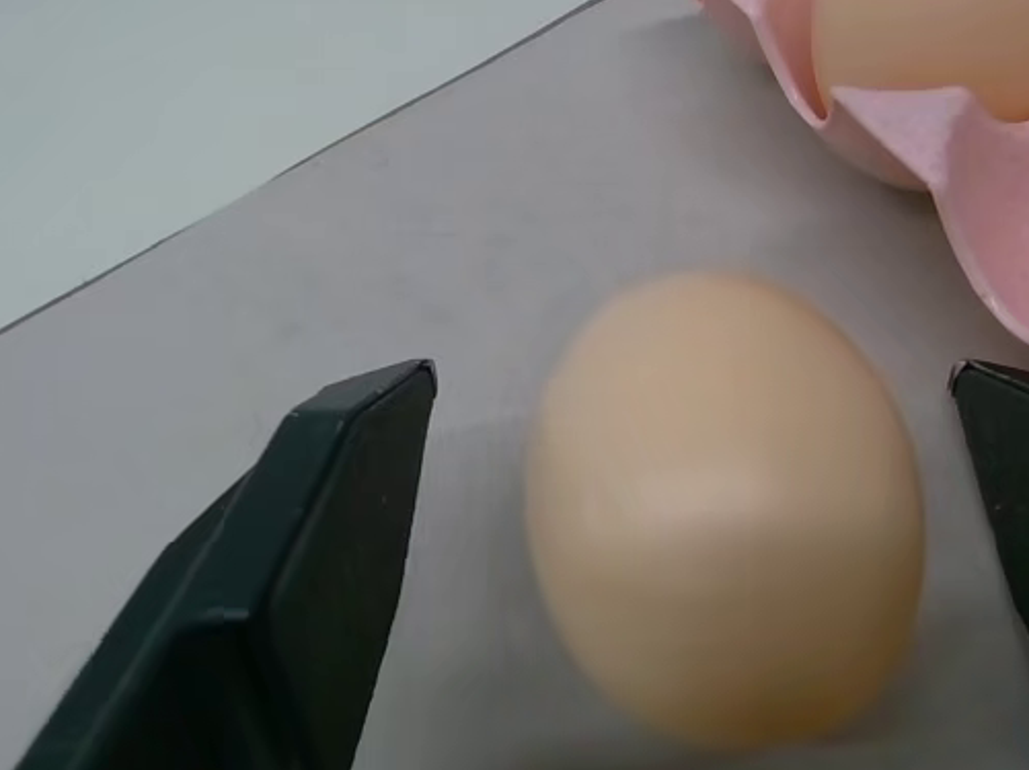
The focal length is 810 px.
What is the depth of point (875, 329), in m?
0.11
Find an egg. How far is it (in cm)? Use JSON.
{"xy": [726, 514], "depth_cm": 7.2}
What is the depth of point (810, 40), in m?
0.11
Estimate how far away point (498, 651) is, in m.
0.08
